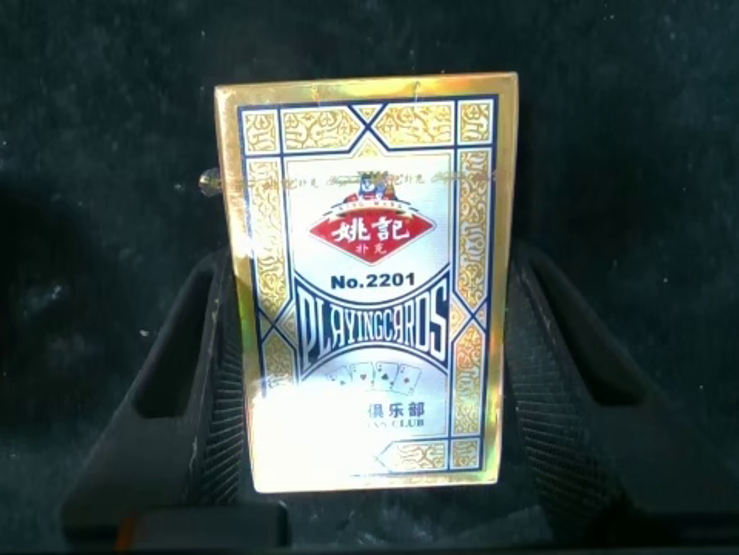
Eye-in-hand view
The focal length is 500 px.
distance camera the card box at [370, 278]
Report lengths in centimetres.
About 11.2 cm from the camera.
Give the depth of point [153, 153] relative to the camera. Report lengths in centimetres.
11.2 cm.
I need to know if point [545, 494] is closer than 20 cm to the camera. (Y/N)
Y
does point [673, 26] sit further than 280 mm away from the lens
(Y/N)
N
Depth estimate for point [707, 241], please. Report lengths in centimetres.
I'd estimate 13.0 cm.
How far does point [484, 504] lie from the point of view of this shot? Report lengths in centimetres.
Close to 14.6 cm.
